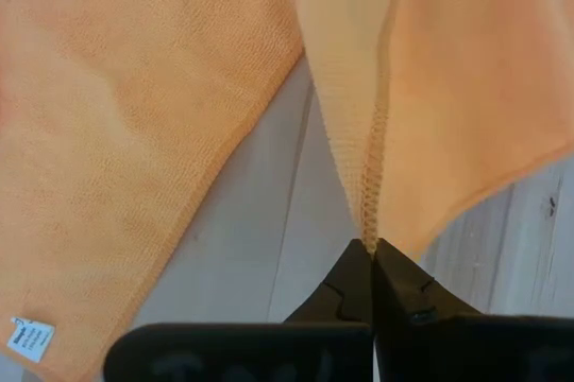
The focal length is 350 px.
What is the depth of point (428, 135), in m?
0.168
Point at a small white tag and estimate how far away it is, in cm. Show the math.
Pixel: (31, 337)
Edges: (15, 330), (47, 346)
Apparent size = √((47 − 15)² + (346 − 330)²) = 36 px
True size ≈ 2.1 cm
Depth = focal length × true size / apparent size = 350 × 2.1 / 36 = 20.4 cm
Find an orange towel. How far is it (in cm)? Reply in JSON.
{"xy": [466, 84], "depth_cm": 17.6}
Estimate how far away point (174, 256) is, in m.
0.196
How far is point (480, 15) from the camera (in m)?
0.176
